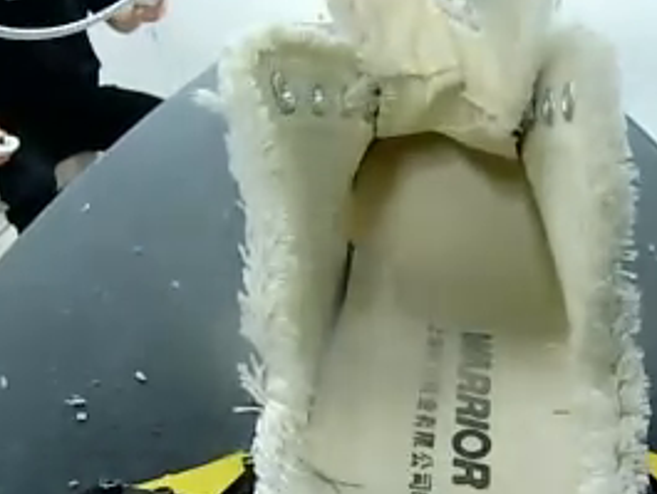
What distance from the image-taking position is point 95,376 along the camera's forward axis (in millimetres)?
166

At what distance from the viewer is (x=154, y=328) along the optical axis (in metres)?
0.18

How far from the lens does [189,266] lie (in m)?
0.21

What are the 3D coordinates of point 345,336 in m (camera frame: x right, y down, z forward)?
(0.004, 0.022, 0.131)

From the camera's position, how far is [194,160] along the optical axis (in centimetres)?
30.6

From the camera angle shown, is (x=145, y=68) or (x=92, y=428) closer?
(x=92, y=428)

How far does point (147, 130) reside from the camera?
0.36 m

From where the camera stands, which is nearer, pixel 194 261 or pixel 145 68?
pixel 194 261

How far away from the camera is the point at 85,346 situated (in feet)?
0.58

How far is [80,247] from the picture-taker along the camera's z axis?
23.6 cm

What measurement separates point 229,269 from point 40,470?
0.11 m

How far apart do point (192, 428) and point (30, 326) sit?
3.76 inches

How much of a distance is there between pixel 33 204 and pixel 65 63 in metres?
0.33

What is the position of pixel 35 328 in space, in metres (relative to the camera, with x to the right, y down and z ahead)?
(-0.121, 0.030, 0.188)

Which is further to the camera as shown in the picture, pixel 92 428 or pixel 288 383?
pixel 92 428

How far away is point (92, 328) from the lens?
18.6 cm

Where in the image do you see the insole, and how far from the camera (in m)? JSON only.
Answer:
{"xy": [425, 428], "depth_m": 0.109}

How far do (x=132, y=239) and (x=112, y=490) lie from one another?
171 millimetres
